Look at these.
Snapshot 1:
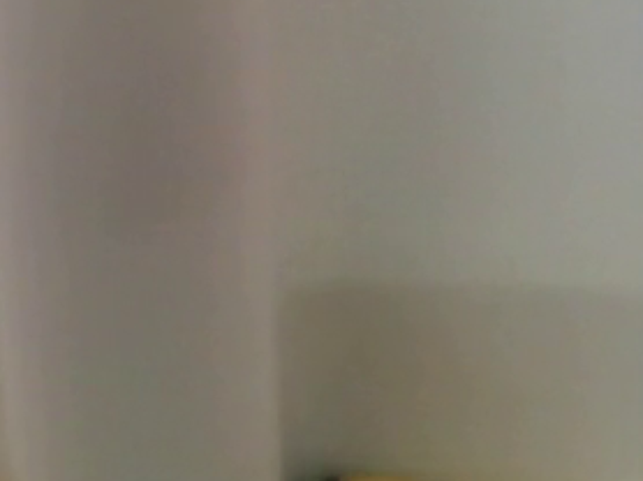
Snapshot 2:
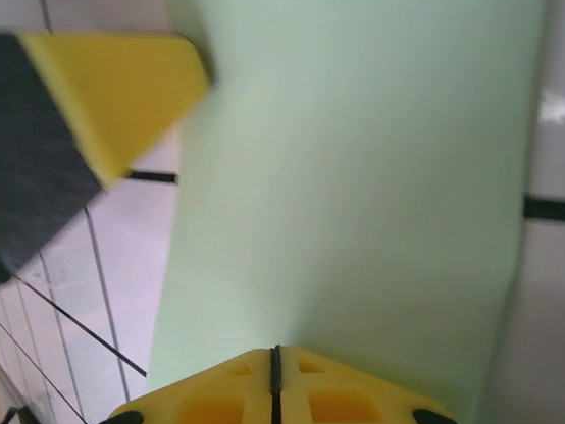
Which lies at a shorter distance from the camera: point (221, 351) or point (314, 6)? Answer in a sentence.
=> I'd say point (314, 6).
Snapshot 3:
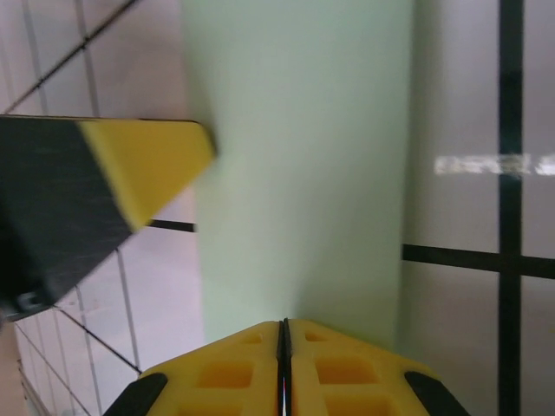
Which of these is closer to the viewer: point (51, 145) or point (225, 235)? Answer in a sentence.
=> Point (51, 145) is closest.
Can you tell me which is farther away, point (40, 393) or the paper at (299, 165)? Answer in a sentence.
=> I'd go with point (40, 393).
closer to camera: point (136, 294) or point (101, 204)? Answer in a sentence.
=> The closer one is point (101, 204).
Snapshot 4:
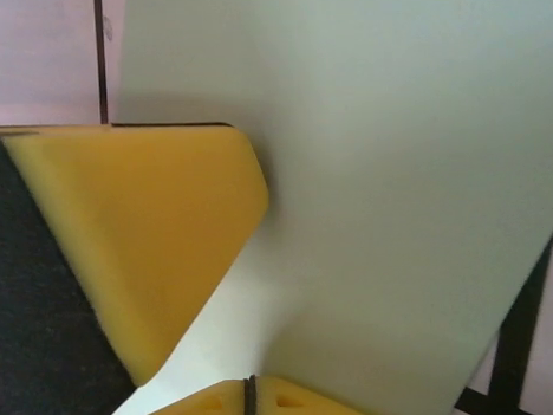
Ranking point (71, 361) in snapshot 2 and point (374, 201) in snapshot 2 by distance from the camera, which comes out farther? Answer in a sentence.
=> I think point (71, 361) in snapshot 2.
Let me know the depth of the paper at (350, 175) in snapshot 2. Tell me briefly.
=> 87 mm, roughly.
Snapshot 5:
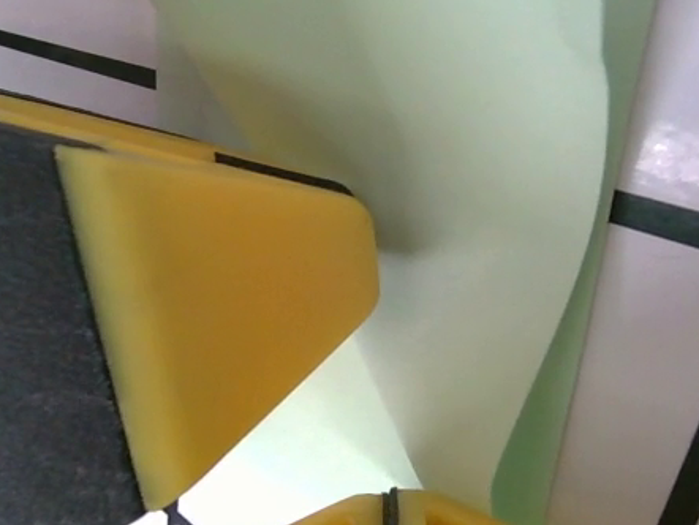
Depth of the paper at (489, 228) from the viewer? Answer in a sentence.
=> It's roughly 86 mm from the lens.
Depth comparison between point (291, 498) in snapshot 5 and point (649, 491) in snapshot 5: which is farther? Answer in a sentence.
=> Point (291, 498) in snapshot 5 is the more distant one.
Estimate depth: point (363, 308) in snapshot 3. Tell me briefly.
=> Estimated at 93 mm.
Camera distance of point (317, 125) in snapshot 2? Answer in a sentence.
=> The depth is 90 mm.
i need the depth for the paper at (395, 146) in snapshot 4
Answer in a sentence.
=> Its depth is about 69 mm.
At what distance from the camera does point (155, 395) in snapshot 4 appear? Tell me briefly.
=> Looks like 124 mm.
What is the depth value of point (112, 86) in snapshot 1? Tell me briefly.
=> Estimated at 68 mm.
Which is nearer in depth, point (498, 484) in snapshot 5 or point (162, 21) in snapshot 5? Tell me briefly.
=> point (498, 484) in snapshot 5
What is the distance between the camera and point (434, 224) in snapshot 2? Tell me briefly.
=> Looks like 77 mm.
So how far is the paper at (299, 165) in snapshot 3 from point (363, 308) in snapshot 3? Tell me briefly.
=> About 44 mm, straight-line.
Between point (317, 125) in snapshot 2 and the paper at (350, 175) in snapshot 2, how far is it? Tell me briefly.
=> Looks like 13 mm.
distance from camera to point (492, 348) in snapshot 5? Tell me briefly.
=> About 88 mm from the camera.
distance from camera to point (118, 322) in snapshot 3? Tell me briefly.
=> 230 mm.
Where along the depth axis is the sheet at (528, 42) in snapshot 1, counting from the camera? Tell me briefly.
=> Approximately 81 mm.
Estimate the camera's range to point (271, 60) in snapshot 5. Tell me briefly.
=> Roughly 108 mm from the viewpoint.
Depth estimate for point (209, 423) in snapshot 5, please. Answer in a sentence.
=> Point (209, 423) in snapshot 5 sits about 62 mm away.
